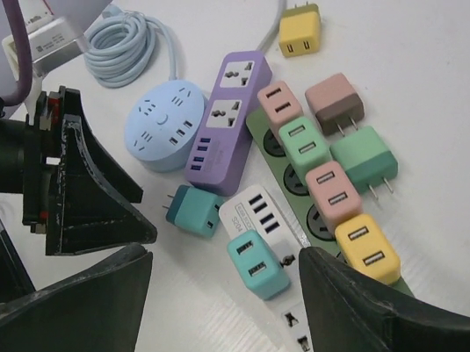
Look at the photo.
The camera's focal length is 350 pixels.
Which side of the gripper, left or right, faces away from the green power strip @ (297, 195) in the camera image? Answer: Left.
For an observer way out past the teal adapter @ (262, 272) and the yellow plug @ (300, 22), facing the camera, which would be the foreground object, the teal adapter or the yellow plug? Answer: The yellow plug.
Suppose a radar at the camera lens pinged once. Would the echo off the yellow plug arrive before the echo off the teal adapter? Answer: No.
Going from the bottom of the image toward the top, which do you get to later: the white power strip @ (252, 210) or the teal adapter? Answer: The white power strip.
